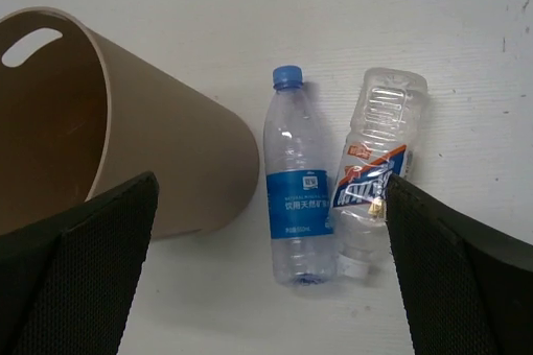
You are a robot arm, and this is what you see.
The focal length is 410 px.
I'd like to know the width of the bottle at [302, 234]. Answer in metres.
0.059m
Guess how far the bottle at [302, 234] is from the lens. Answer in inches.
15.3in, roughly.
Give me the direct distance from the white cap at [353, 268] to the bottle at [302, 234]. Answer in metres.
roughly 0.058m
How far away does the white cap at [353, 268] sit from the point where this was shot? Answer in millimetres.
It's 386mm away.
